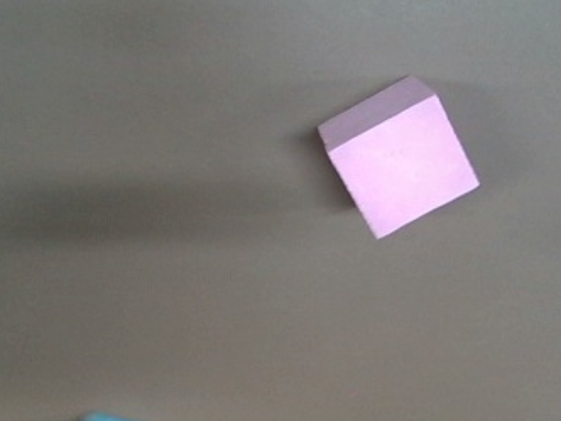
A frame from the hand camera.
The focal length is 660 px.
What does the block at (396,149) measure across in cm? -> 6.3 centimeters
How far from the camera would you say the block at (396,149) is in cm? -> 34.7 centimeters
